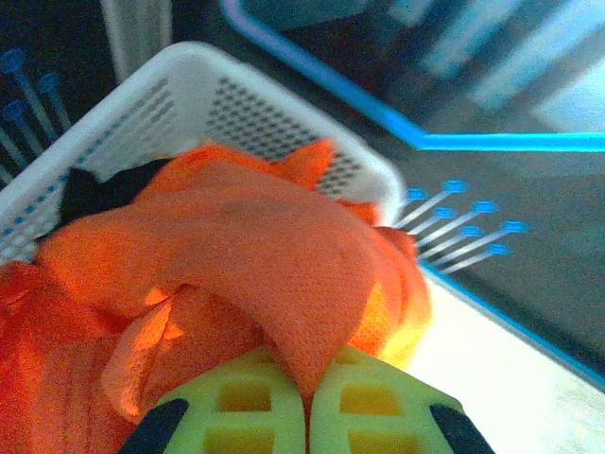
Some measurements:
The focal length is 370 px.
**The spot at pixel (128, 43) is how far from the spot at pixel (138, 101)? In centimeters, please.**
8.6 centimeters

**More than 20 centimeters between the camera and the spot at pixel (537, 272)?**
yes

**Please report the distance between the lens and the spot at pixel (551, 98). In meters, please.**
0.255 meters

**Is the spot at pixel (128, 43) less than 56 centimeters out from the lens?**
yes

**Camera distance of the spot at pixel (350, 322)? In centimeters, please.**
8.1 centimeters

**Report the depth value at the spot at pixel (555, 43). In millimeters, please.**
229 millimeters

